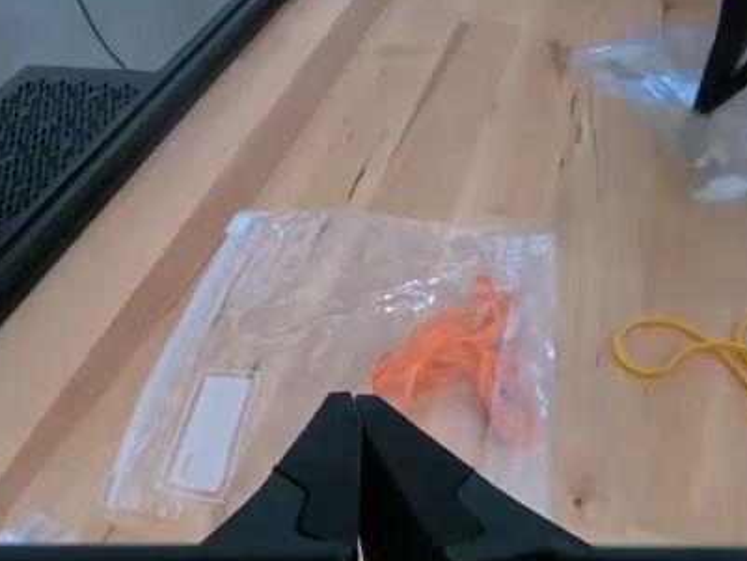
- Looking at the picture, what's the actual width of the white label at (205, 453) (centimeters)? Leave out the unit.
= 2.1
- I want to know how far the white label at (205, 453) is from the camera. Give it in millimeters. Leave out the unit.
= 227
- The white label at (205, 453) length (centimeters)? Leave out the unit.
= 4.9
